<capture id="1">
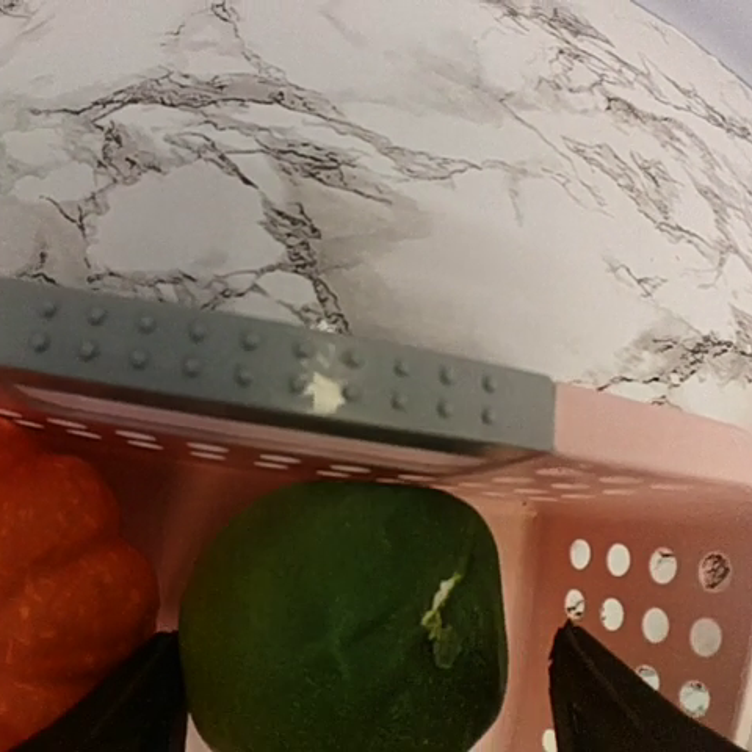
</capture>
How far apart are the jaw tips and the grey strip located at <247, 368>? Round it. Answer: ~7 cm
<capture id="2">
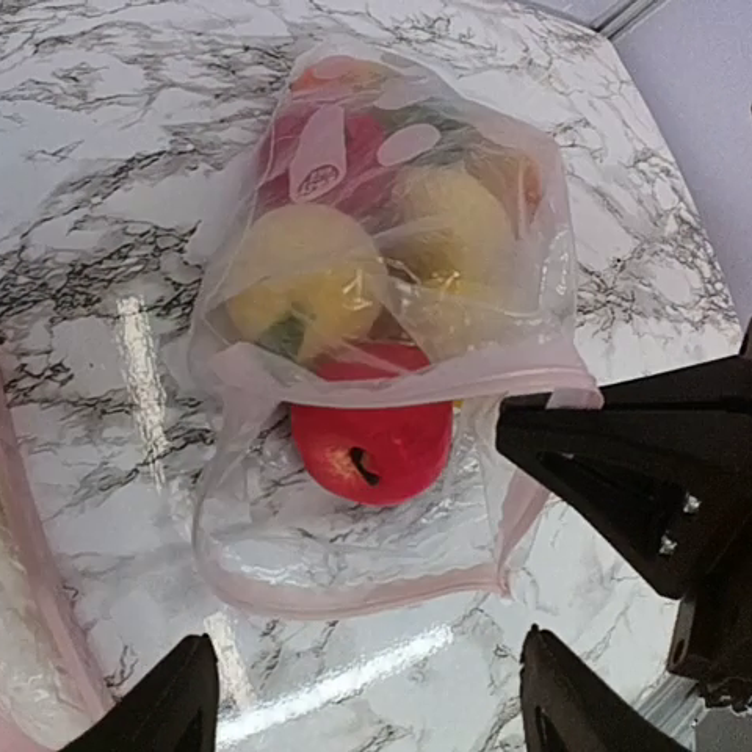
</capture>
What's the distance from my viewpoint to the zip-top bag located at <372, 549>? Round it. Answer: ~28 cm
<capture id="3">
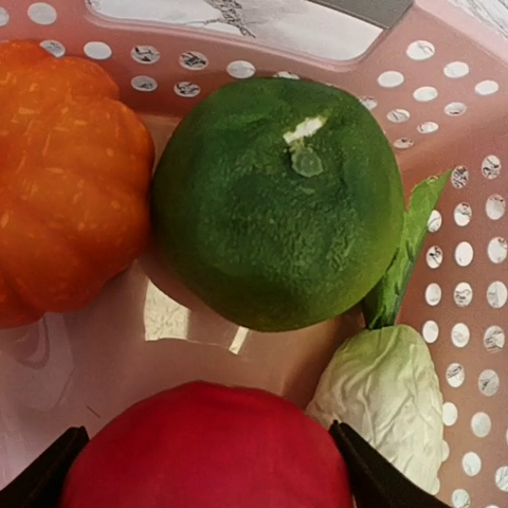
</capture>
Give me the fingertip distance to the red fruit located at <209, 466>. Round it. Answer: ~4 cm
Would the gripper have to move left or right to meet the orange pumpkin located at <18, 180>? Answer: left
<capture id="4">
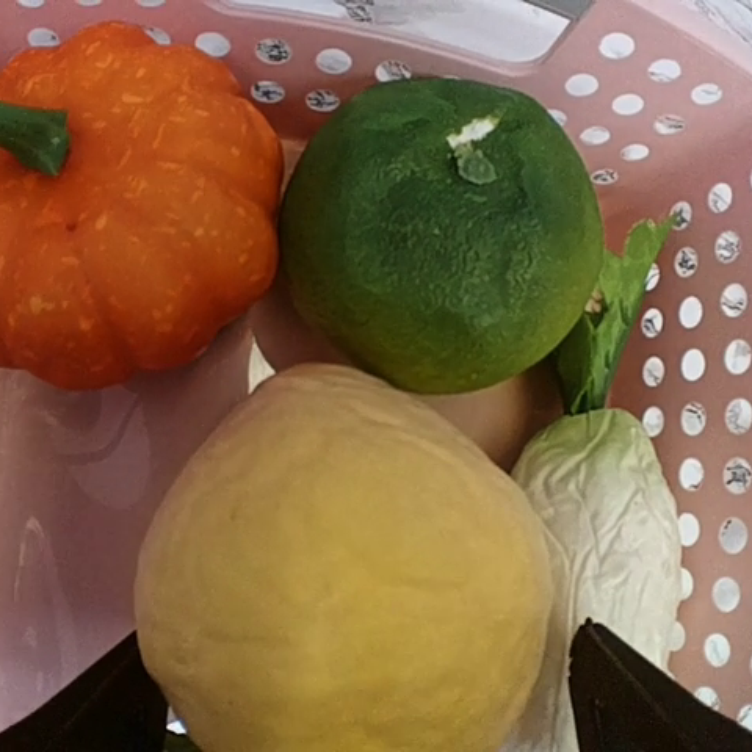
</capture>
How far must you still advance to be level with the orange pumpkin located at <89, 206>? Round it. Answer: ~2 cm
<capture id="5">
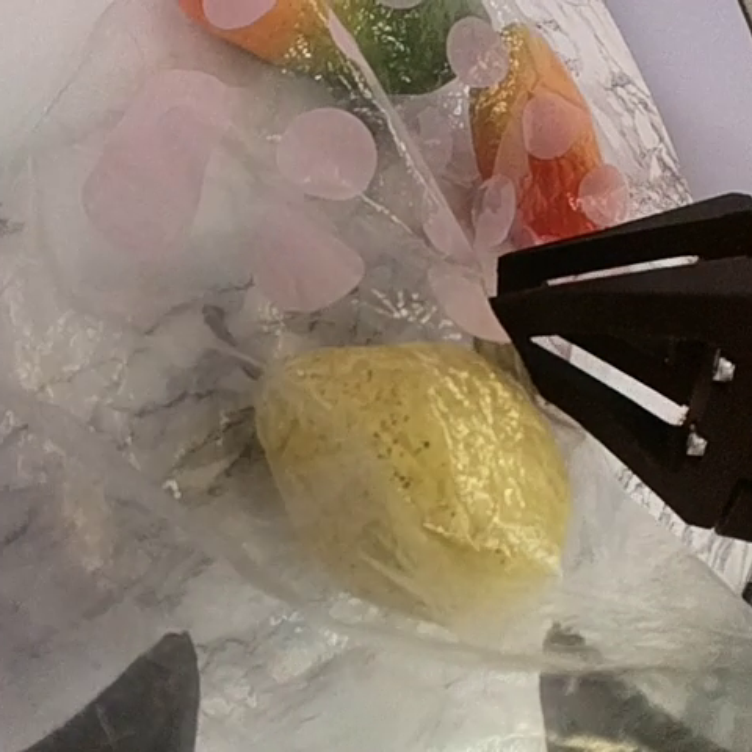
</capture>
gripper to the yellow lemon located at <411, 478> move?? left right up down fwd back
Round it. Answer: right: 1 cm, up: 2 cm, forward: 3 cm
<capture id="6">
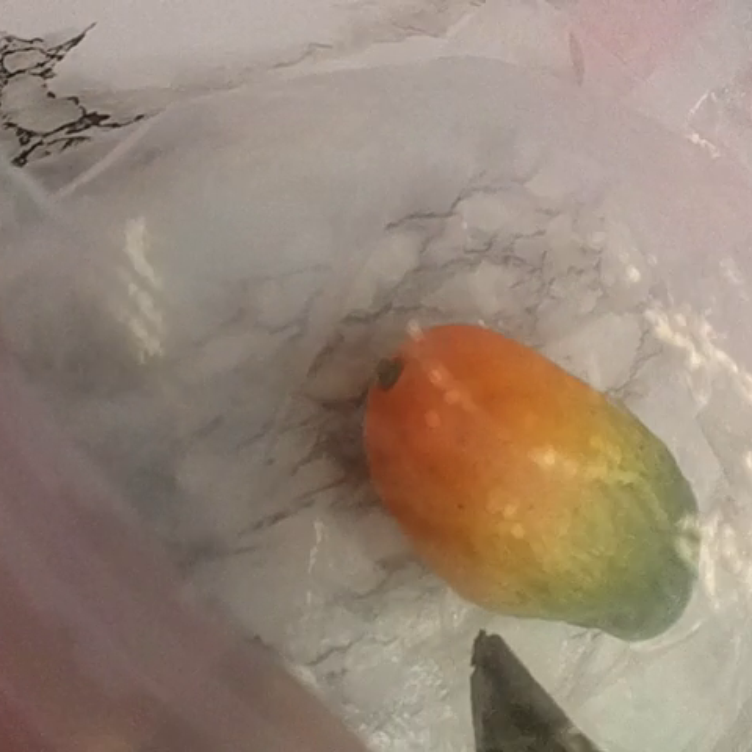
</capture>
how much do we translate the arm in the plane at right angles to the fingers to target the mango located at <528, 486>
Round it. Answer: right: 3 cm, up: 3 cm
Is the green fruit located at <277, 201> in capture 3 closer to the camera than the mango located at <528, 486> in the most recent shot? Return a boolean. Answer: true
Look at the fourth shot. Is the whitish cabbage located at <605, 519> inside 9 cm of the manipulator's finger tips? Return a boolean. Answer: true
